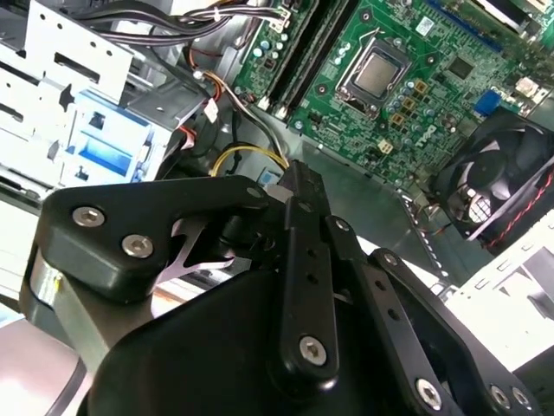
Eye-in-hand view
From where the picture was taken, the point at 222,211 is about 105 mm away.
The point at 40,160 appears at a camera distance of 241 mm.
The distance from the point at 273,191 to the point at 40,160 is 198 mm.
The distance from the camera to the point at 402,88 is 338 mm.
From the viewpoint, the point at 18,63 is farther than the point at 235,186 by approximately 93 mm.
